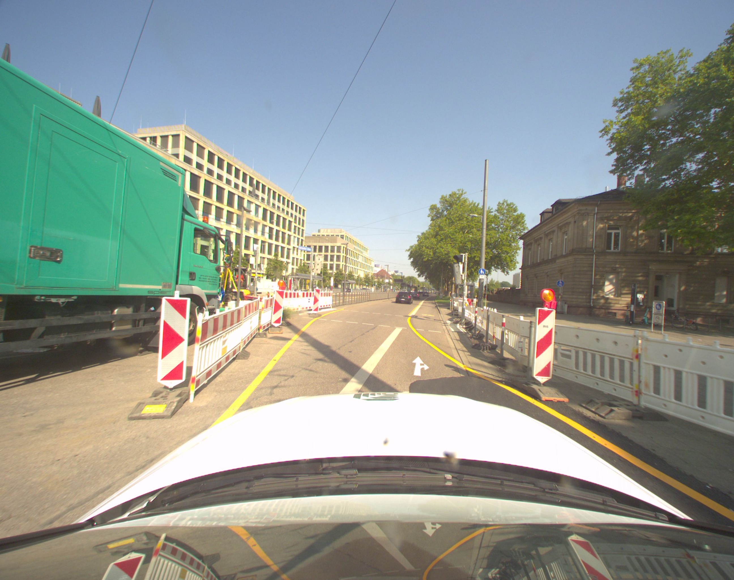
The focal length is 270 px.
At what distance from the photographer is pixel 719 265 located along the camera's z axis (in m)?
21.3

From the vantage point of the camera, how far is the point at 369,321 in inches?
441

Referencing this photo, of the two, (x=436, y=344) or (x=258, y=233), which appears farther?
(x=258, y=233)

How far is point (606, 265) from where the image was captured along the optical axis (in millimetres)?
23081

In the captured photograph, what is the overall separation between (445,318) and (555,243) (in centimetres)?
2136

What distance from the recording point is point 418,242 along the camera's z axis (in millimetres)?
44245

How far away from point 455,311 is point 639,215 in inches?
714

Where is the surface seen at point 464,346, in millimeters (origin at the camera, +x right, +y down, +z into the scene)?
(2415, 1503, 7178)

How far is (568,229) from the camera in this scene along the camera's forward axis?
2627 centimetres

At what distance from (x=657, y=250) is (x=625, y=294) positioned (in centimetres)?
403

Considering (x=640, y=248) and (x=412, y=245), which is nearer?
(x=640, y=248)

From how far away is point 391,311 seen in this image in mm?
16560

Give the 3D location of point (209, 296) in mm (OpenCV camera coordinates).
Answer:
(-2286, 112, 3860)

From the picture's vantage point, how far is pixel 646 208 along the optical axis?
61.7ft

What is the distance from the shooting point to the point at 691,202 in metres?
15.0

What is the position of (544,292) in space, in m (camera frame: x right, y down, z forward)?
(19.21, 0.52, 30.69)

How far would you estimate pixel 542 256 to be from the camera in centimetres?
3206

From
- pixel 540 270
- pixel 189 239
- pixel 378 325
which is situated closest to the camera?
pixel 189 239

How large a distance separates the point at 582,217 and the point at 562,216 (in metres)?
3.69

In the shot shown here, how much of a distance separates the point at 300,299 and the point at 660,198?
23606mm

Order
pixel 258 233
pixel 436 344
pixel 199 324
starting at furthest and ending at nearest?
pixel 258 233, pixel 436 344, pixel 199 324

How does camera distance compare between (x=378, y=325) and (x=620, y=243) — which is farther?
(x=620, y=243)

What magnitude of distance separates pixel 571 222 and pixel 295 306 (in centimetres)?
2618
